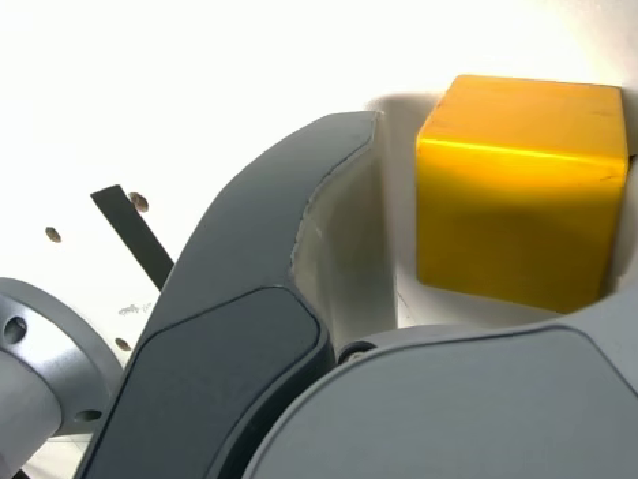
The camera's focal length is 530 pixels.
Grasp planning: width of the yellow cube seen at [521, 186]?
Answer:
0.039 m
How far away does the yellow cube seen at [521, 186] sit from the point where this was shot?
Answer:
Roughly 0.101 m.
